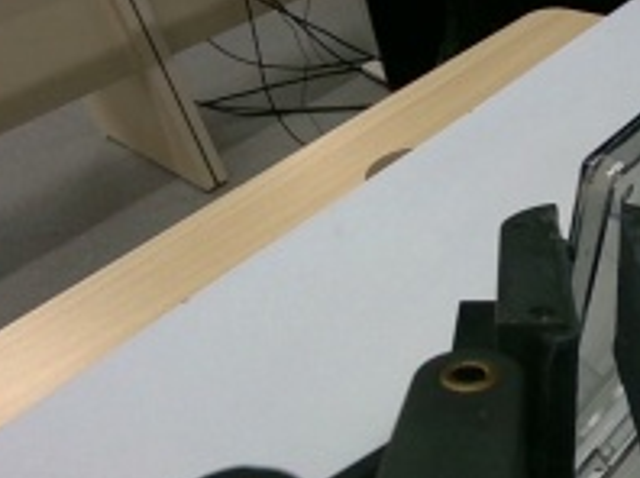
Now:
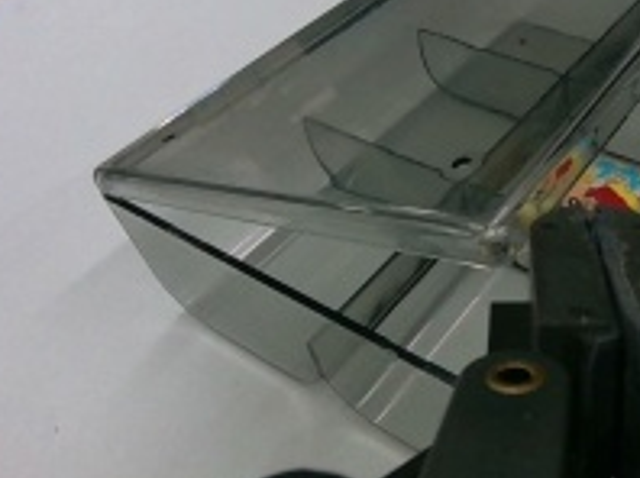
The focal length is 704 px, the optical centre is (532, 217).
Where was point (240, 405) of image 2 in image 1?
out of view
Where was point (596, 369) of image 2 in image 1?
on the gripper
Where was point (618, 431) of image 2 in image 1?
on the gripper
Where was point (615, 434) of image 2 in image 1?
on the gripper
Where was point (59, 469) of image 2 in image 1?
out of view
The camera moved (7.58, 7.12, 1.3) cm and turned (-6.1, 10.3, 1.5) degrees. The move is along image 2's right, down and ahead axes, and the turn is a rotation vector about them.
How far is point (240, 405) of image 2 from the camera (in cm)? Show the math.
Same point in image 1: out of view, so can't triangulate
Depth ≈ 17.5 cm
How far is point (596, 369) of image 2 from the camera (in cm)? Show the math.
Same point in image 1: it moves with the camera, so can't triangulate
Depth ≈ 6.5 cm
